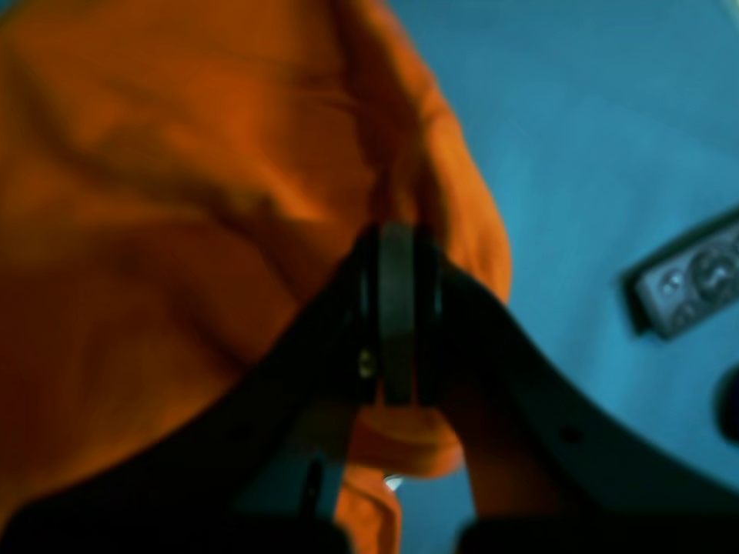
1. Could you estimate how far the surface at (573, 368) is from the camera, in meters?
0.202
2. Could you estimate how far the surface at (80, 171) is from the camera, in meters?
0.145
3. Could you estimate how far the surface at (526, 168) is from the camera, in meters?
0.187
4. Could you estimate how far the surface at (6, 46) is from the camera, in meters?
0.154
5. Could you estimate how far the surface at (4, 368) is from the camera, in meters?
0.159
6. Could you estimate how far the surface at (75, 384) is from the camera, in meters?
0.162
